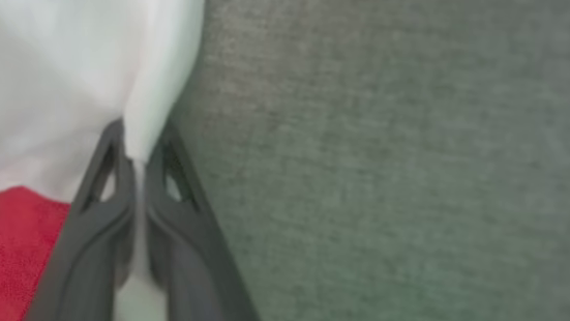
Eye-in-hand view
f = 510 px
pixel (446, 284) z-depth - 9.5cm
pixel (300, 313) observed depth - 9.5cm
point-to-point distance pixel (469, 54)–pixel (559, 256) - 3.6cm
